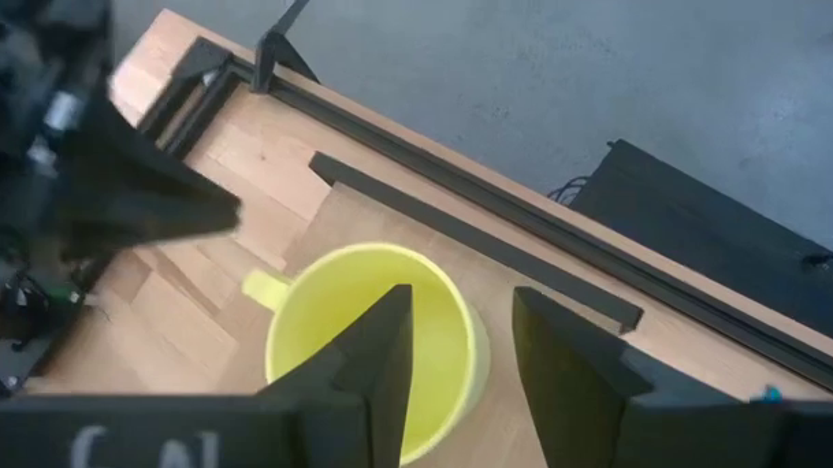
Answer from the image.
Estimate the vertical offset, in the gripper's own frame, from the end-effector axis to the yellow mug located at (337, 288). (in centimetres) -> Down: 3.5 centimeters.
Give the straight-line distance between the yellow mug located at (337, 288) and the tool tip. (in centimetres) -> 10.6 centimeters.
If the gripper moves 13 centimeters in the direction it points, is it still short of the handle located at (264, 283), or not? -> No.
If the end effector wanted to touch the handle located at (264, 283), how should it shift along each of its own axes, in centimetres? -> Left: 8.2 centimeters, down: 3.3 centimeters, forward: 8.7 centimeters.
